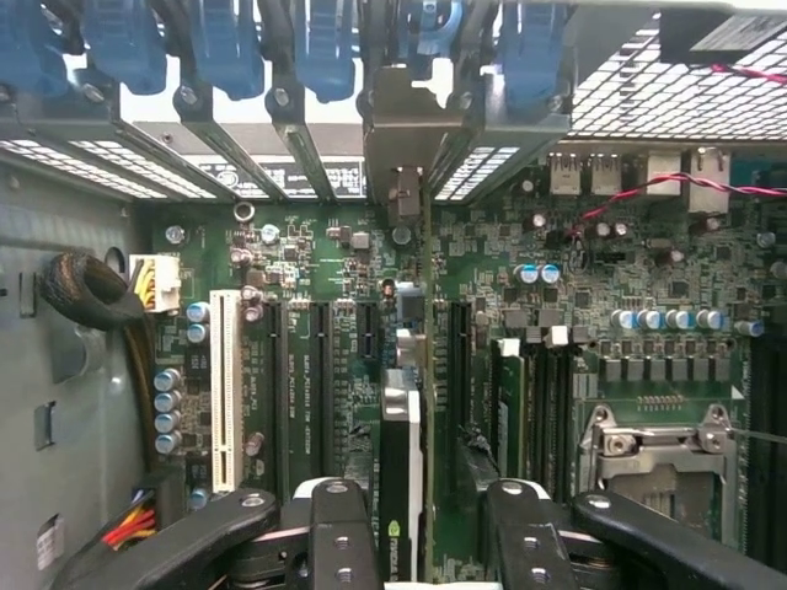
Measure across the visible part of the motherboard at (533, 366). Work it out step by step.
Physical size ≈ 27.3 cm
Endpoints: (157, 410), (751, 341)
Size in the image = √((751 - 157)² + (410 - 341)²) = 598 px
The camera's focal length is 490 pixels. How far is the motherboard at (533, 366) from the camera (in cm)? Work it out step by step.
Distance from the camera = focal length × physical size / size in the image = 490 × 27.3 / 598 = 22.4 cm
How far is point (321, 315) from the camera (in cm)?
21.5
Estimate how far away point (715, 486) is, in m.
0.225
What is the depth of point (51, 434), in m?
0.158
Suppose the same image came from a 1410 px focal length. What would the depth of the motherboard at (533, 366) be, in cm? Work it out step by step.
Distance from the camera = focal length × physical size / size in the image = 1410 × 27.3 / 598 = 64.4 cm
